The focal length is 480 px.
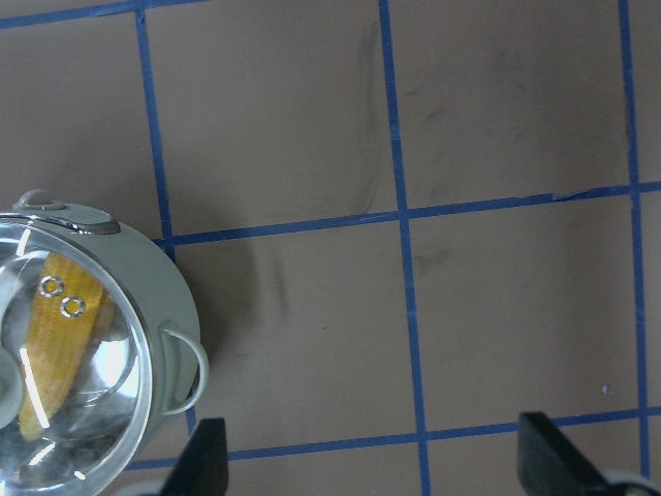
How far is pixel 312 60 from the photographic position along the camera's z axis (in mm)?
475

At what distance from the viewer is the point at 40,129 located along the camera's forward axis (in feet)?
1.585

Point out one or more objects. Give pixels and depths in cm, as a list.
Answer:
- pot (164, 299): 41.1 cm

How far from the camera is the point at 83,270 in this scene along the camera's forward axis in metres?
0.407

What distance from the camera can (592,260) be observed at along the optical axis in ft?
1.611

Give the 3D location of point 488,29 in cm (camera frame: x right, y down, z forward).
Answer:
(14.9, -21.3, 47.1)

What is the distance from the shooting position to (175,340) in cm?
39.2

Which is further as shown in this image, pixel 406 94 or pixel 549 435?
pixel 406 94

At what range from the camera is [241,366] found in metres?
0.504

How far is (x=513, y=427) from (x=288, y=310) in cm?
27.0

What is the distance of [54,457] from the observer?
433 millimetres

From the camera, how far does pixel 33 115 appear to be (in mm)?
482

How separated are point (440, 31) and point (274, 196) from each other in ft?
0.763

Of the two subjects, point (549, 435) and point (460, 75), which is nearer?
point (549, 435)

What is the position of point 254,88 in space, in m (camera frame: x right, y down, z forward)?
(-0.082, -0.157, 0.478)

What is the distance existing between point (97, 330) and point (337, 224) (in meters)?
0.244

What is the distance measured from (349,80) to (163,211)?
0.231 meters

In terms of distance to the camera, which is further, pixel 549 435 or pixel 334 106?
pixel 334 106
